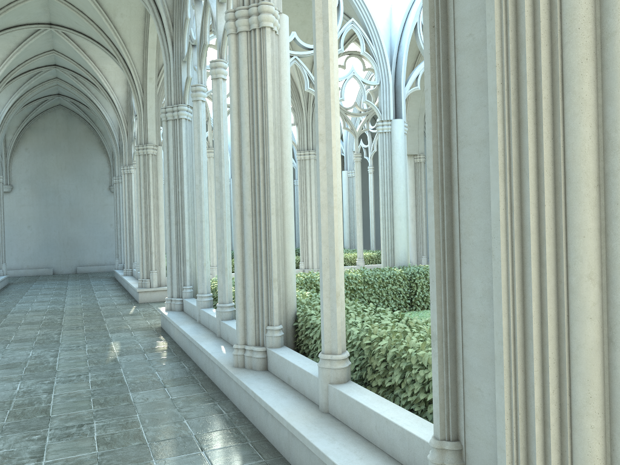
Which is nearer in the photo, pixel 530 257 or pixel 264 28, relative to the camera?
pixel 530 257

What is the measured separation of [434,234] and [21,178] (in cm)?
2569

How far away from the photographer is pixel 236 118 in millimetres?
5575

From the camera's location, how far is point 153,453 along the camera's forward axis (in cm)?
432

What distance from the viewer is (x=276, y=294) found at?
5433 mm

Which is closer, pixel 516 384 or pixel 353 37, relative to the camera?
pixel 516 384

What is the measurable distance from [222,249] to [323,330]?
3327 millimetres

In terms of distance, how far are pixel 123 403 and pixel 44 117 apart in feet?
74.1

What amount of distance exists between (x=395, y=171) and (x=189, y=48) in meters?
4.90

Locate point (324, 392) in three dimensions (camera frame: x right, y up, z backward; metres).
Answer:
(0.11, -1.23, -4.13)

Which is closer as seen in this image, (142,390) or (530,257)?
(530,257)

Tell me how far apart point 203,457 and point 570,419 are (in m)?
3.06

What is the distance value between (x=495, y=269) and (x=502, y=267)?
0.03m

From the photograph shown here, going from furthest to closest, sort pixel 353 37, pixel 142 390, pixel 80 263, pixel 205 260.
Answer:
pixel 80 263 > pixel 353 37 > pixel 205 260 > pixel 142 390

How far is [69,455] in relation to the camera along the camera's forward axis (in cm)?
434

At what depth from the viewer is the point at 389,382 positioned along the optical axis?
402cm

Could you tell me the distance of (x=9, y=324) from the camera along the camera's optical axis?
10872 mm

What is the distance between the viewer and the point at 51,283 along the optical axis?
20.2 metres

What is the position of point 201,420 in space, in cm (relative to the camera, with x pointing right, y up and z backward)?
(-102, -177, -506)

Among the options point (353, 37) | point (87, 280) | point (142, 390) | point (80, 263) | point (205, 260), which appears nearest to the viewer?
point (142, 390)

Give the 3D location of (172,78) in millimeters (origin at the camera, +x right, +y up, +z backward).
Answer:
(-2501, 2797, -9748)

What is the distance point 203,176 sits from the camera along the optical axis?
8.35 meters

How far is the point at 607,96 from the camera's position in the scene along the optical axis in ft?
6.37
